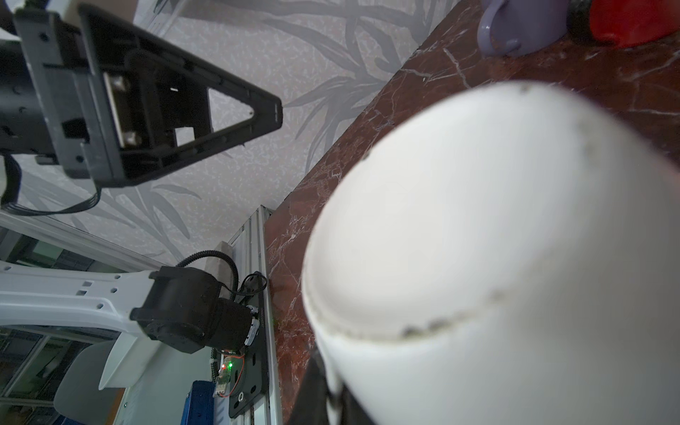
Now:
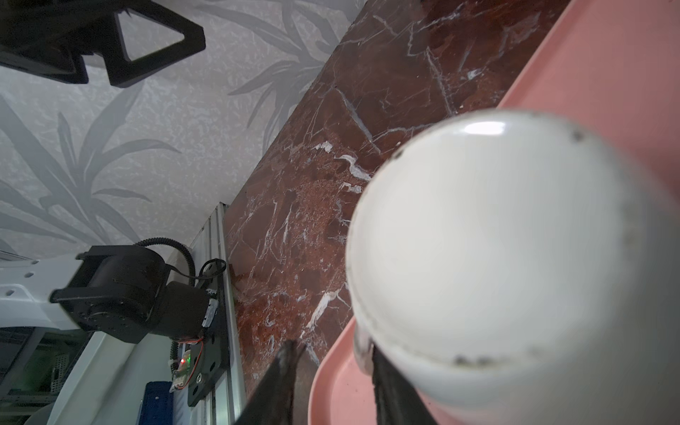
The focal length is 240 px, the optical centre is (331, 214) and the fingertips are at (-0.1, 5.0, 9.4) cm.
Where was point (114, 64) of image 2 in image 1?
[201, 134]
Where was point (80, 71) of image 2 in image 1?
[171, 141]
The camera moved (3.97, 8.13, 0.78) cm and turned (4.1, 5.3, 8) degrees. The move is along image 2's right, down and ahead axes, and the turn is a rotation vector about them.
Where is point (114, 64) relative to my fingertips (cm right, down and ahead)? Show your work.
Same point in image 1: (201, 134)
Lens distortion: small
Corrected for the turn = (201, 134) rotated by (-4.1, -5.3, -8) degrees = (164, 170)
Disparity in y = 170 - 64 = 106 px
Pixels from centre = 170 - 214 = -44 px
Depth = (focal length * move down - pixels from centre * move ahead) / disparity = (240 * 8.13 - (-44) * 0.78) / 106 = (1951.2 - (-34.32)) / 106 = 1985.52 / 106 = 18.7 cm
Right of the camera ≈ -16.9 cm
Down from the camera ≈ -11.0 cm
Offset = (right, down, depth) - fingertips = (-16.9, -11.0, 18.7) - (-0.1, 5.0, 9.4) = (-16.8, -16.0, 9.3) cm
Between the fingers? no
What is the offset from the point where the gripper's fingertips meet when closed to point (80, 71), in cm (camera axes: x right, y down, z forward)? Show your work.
Same point in image 1: (171, 141)
Lens distortion: small
Corrected for the turn = (171, 141) rotated by (-4.1, -5.3, -8) degrees = (132, 180)
Disparity in y = 180 - 71 = 109 px
Pixels from centre = 180 - 214 = -34 px
Depth = (focal length * move down - pixels from centre * move ahead) / disparity = (240 * 8.13 - (-34) * 0.78) / 109 = (1951.2 - (-26.52)) / 109 = 1977.72 / 109 = 18.1 cm
Right of the camera ≈ -19.0 cm
Down from the camera ≈ -10.1 cm
Offset = (right, down, depth) - fingertips = (-19.0, -10.1, 18.1) - (-0.1, 5.0, 9.4) = (-18.9, -15.1, 8.7) cm
Between the fingers? no
